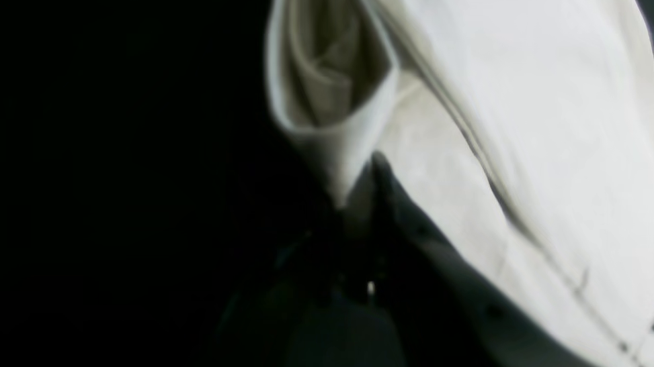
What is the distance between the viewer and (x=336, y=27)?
0.12m

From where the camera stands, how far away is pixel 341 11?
123mm

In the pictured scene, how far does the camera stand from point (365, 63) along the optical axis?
125 mm

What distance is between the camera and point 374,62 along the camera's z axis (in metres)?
0.12

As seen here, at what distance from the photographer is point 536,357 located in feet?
0.17

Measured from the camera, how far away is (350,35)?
0.407ft
